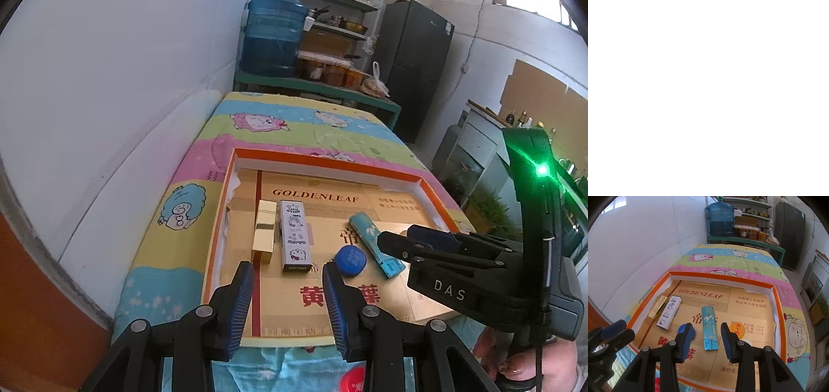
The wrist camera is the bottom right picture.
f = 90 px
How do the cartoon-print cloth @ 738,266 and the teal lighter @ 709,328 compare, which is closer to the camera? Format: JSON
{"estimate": "teal lighter"}
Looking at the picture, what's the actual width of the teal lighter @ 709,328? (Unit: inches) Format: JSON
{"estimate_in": 0.9}
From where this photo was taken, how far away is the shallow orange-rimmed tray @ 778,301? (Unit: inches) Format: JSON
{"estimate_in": 6.2}
